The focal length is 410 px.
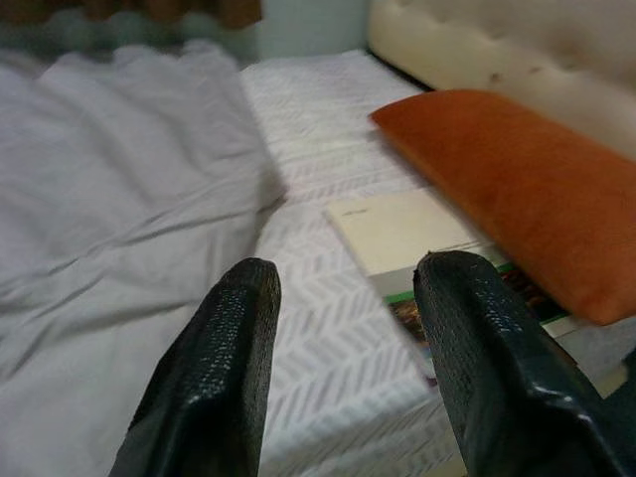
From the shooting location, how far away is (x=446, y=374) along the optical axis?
0.280ft

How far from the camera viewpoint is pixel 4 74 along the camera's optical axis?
80.8 centimetres

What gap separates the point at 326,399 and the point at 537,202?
0.318 metres

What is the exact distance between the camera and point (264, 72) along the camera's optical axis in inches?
37.60

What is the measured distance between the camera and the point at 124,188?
0.547m

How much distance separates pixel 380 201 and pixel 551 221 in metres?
0.226

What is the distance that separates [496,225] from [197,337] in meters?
0.476

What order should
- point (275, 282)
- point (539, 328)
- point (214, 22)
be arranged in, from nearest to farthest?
point (539, 328)
point (275, 282)
point (214, 22)

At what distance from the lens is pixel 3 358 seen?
31.3 centimetres

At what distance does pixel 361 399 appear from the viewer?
0.375 m

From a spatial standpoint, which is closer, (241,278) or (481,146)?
(241,278)

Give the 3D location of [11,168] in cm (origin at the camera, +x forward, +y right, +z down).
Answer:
(57.2, -44.4, -10.1)

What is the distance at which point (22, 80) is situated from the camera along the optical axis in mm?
796

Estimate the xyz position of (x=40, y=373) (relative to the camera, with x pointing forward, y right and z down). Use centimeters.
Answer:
(31.0, -21.8, 10.5)

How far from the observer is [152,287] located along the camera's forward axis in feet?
1.227

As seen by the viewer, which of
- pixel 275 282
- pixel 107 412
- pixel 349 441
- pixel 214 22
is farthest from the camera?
pixel 214 22

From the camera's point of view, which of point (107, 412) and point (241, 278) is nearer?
point (241, 278)

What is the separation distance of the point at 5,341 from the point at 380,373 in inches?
12.75

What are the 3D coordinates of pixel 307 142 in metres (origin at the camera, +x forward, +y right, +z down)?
(0.713, -0.023, -0.170)

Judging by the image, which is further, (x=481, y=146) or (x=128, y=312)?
(x=481, y=146)

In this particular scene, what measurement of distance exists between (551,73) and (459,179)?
0.917 feet

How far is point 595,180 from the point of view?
0.456 m

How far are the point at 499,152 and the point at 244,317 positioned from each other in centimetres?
53.0
